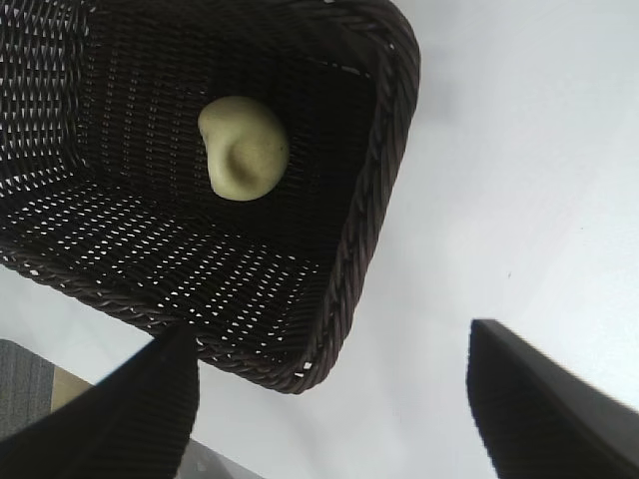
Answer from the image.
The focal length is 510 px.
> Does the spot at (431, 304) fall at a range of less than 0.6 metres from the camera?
Yes
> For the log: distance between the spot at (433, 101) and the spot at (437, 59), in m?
0.023 metres
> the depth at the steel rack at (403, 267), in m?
Not in frame
